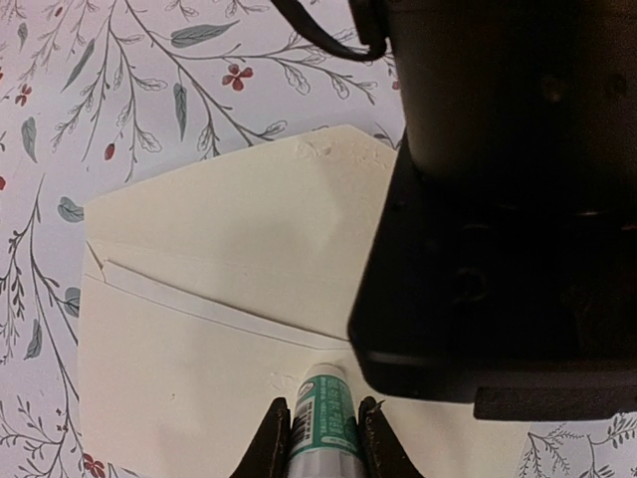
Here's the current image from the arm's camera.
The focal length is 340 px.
Guess how far the spot at pixel (334, 182) is from the lens. Report lengths in mm. Format: JSON
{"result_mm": 130}

How far away does the spot at pixel (76, 396) sit from the point where this was shot (mm)? Format: JSON
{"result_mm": 125}

Let me know the depth of the spot at pixel (211, 237). Report lengths in mm. Format: JSON
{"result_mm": 131}

Using depth, how far is the spot at pixel (191, 401) from the spot at pixel (334, 182) (mm)? Format: JSON
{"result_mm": 110}

the spot at pixel (496, 15) or the spot at pixel (146, 355) nearer to camera
Format: JSON
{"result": "spot at pixel (496, 15)"}

